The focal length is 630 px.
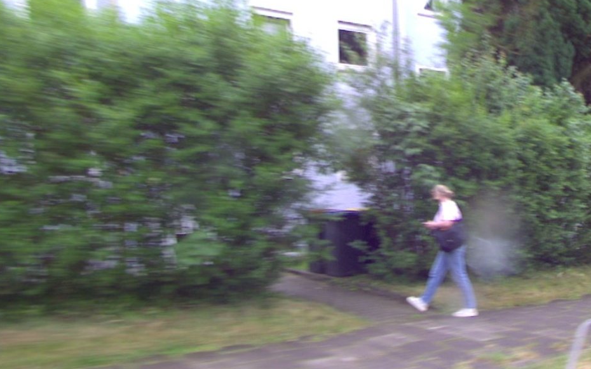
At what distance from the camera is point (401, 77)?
9646 mm

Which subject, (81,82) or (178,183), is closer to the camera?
(81,82)

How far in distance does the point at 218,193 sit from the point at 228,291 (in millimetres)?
1505

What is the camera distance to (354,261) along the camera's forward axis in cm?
1040

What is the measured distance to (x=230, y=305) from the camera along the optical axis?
7.39 metres

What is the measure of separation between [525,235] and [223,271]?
5.65 m

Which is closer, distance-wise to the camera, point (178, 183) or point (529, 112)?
point (178, 183)

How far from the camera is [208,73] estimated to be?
708cm

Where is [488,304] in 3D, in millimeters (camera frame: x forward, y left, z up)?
(8038, -2544, -1534)

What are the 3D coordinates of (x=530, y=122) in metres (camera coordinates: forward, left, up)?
(9.47, -3.68, 0.94)

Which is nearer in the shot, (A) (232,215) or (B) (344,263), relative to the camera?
(A) (232,215)

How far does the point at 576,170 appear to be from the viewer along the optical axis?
9.82 m

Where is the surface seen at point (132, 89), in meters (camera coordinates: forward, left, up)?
(6.55, 1.54, 0.88)

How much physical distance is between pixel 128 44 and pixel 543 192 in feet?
21.9

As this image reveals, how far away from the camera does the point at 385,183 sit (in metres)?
10.2

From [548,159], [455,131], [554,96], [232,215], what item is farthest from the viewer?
[554,96]

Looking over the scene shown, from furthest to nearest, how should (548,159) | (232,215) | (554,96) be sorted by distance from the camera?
(554,96)
(548,159)
(232,215)

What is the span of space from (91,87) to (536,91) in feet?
22.7

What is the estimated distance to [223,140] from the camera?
6887 mm

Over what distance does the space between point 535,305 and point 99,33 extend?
19.6 ft

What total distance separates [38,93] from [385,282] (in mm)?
5395

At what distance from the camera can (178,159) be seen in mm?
6756

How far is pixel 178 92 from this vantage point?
24.1ft
